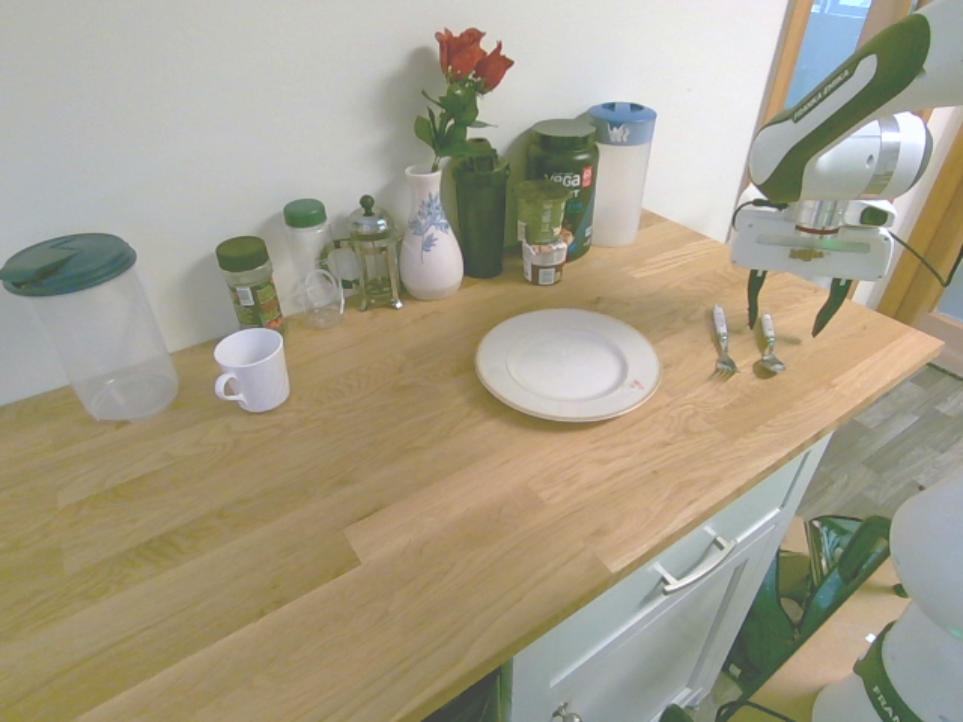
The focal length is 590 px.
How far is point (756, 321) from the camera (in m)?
0.885
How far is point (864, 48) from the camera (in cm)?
51.6
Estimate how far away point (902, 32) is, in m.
0.478
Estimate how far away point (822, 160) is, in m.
0.629
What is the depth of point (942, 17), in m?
0.459
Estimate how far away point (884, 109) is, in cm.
51.7
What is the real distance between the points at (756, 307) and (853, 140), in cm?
29.3
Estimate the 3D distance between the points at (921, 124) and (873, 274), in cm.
22.4
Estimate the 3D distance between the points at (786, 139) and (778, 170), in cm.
3.3
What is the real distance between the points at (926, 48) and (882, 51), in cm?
3.3
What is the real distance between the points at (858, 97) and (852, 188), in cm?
15.7
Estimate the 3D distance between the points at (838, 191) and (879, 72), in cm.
18.1
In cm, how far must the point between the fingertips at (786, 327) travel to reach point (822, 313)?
5.2
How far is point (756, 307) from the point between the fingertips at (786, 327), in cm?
5.9
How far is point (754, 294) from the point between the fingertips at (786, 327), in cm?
7.7
